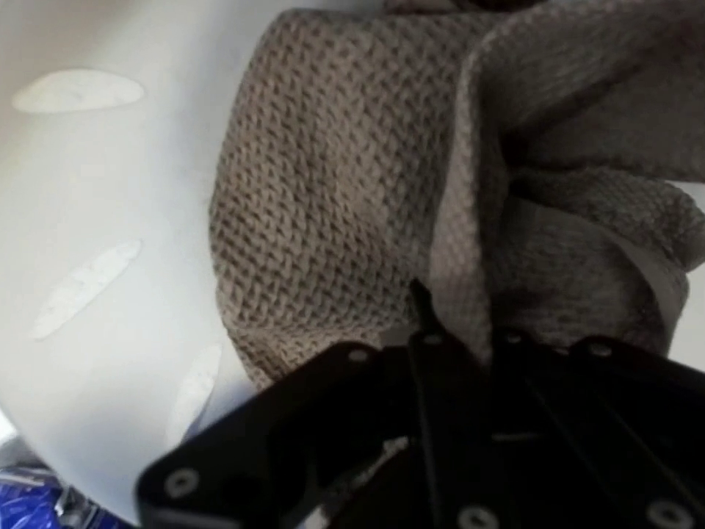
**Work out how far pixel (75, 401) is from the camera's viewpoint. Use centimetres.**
13.6

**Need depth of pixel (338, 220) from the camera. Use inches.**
6.1

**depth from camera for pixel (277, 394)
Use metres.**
0.108

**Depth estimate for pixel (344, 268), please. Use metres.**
0.158

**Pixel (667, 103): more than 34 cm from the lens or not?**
nope

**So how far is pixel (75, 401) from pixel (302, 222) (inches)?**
3.0

